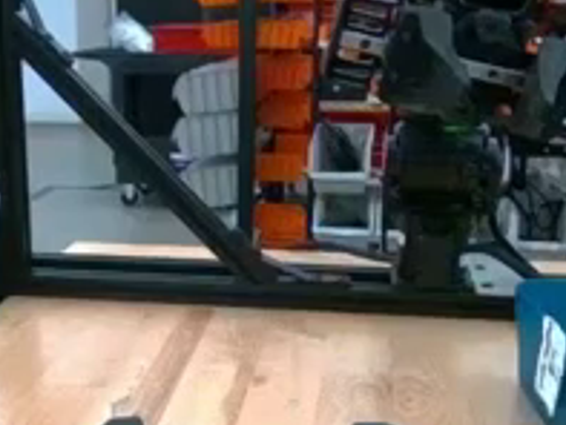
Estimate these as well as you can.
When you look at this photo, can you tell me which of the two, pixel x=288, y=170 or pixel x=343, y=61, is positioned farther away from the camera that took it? Pixel x=288, y=170.
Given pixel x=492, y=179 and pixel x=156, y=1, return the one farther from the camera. Pixel x=156, y=1.
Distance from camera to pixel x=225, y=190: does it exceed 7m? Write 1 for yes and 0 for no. 0
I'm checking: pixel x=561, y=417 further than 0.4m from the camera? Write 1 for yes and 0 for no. 1
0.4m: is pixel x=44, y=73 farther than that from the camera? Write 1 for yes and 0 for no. 1
